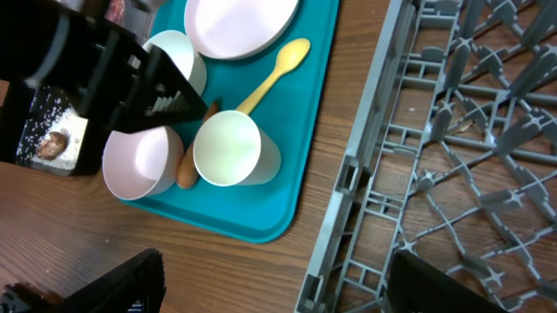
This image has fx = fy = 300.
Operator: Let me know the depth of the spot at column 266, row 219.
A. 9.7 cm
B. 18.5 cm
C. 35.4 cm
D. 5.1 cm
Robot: C. 35.4 cm
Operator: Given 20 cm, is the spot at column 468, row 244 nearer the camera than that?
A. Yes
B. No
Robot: B. No
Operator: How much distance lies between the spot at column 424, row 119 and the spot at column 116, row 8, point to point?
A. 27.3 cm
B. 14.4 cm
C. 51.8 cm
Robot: C. 51.8 cm
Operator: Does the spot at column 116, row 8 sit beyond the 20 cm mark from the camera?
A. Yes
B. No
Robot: A. Yes
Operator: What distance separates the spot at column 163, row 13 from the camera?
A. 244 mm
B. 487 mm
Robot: B. 487 mm
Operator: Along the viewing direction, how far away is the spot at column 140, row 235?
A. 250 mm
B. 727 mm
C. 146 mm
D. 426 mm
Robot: D. 426 mm
